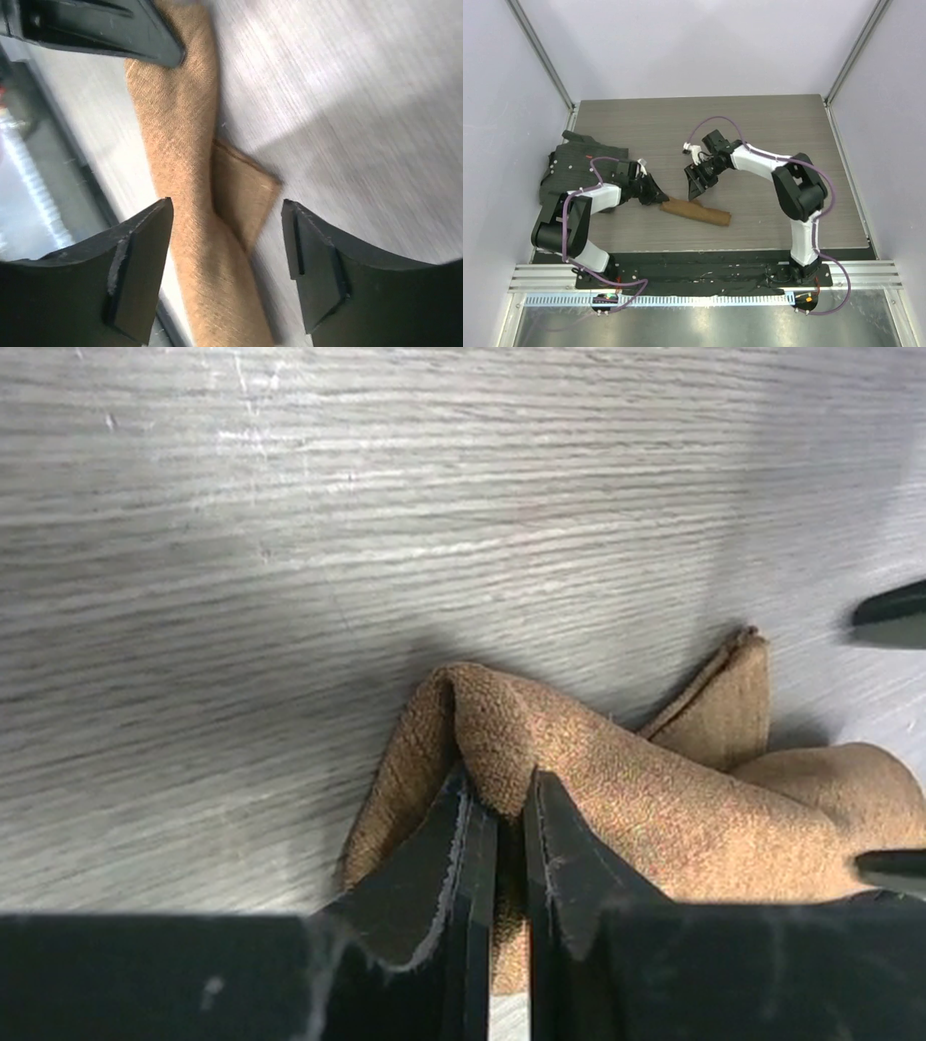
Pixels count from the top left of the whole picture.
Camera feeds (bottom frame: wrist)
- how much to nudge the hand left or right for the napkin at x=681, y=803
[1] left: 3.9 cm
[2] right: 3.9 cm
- [2]
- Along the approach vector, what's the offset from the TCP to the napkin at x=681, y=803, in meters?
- 0.011 m
